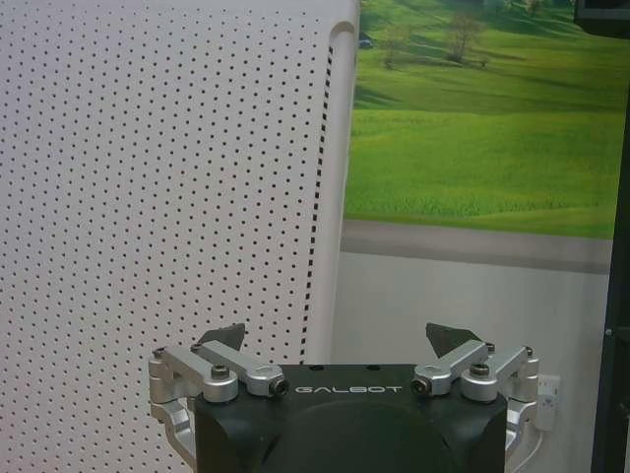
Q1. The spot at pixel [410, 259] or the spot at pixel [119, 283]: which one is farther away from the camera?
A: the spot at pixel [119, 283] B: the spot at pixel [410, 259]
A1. B

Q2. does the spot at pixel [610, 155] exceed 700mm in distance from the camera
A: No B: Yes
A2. B

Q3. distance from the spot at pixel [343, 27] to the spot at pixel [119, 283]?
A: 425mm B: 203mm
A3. A

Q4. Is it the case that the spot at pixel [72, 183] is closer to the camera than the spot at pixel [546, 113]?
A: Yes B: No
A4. A

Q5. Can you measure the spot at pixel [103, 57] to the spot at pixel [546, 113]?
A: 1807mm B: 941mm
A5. B

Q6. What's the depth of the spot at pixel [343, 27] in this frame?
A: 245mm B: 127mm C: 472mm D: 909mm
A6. C

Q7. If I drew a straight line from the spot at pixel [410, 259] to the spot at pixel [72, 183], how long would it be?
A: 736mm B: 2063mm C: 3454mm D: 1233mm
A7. A

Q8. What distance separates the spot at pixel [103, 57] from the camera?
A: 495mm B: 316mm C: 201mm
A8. A

